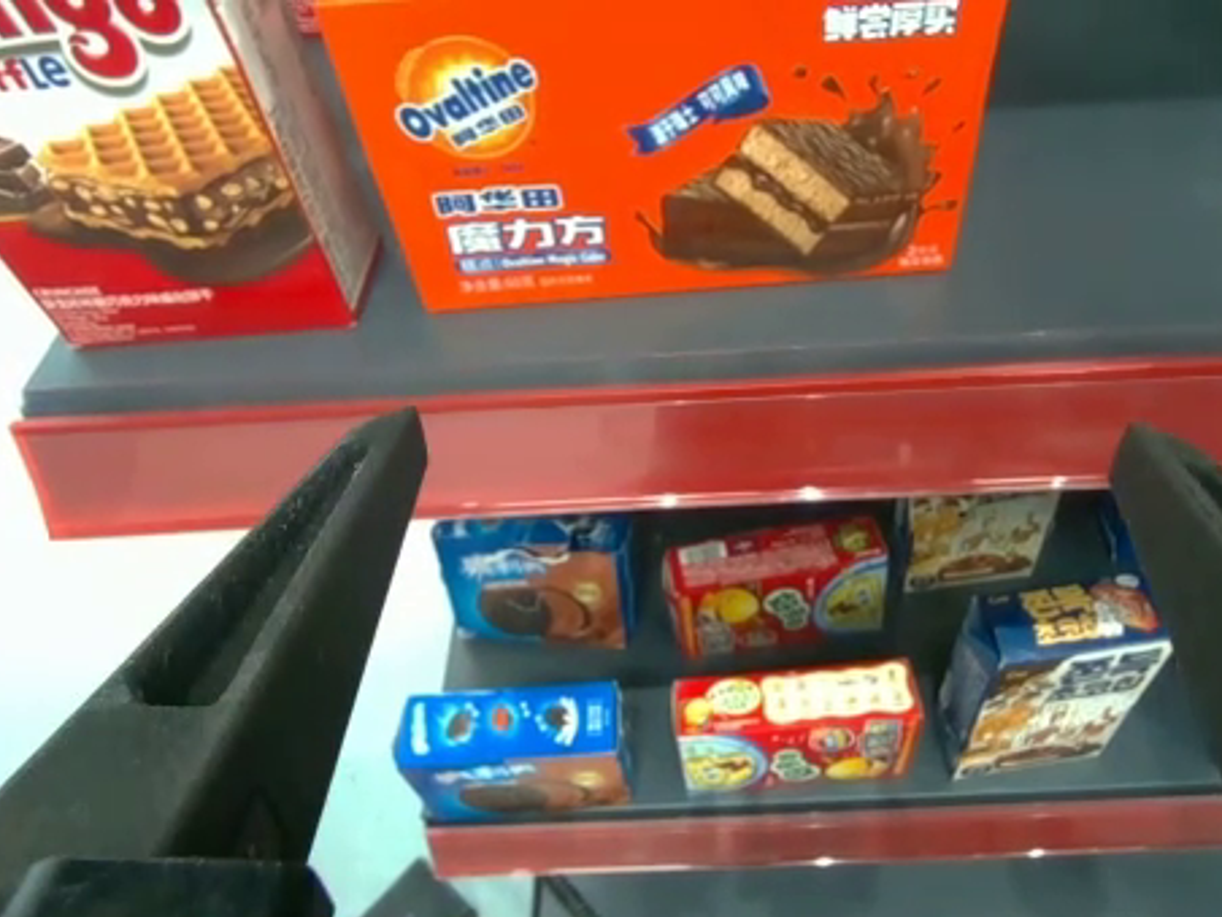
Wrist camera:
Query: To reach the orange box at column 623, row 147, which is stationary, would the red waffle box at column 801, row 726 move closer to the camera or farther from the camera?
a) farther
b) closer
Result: b) closer
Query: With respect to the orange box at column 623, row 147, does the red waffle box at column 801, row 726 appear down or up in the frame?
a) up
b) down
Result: b) down
